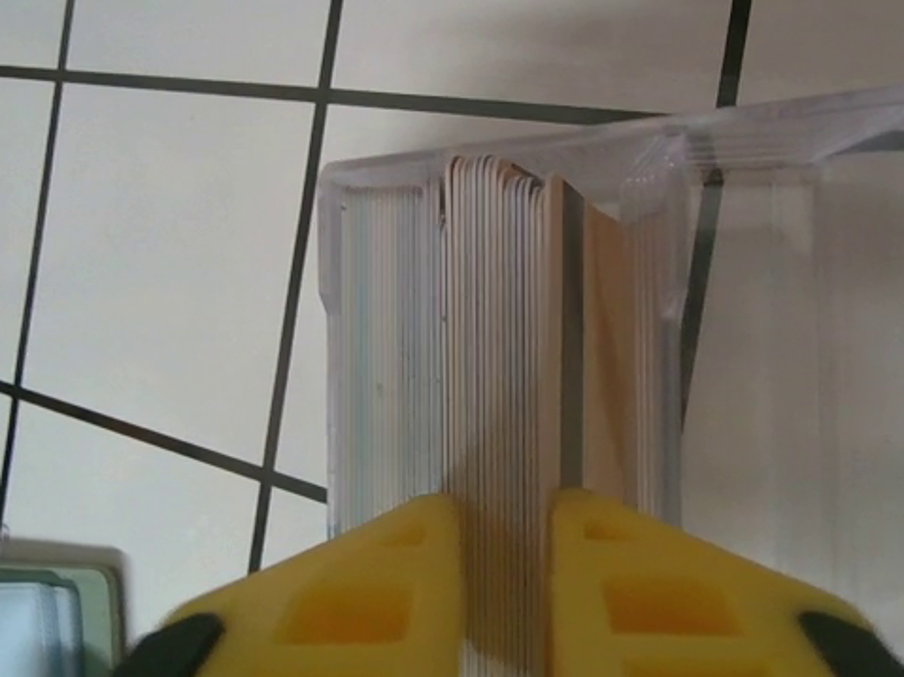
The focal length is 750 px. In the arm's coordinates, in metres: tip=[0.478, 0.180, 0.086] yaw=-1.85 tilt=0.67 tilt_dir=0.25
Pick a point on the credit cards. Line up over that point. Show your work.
Credit cards: at (501, 347)
Where the gripper would land: (506, 537)
Offset right in the picture ≈ -0.001 m
Offset up in the picture ≈ 0.024 m
Picture right, in the arm's axes = (cos(yaw), sin(yaw)) = (cos(-1.85), sin(-1.85)) = (-0.276, -0.961)
Picture up, in the arm's axes = (-sin(yaw), cos(yaw)) = (0.961, -0.276)
Move = offset right · picture right + offset up · picture up = -0.001 · (-0.276, -0.961) + 0.024 · (0.961, -0.276) = (0.023, -0.006) m
Goal = tip + move = (0.478, 0.180) + (0.023, -0.006) = (0.501, 0.174) m
Length of the move = √(0.023² + (-0.006)²) = 0.024 m
Lined up already (within 0.02 m)? 0.024 ≥ 0.02, so no
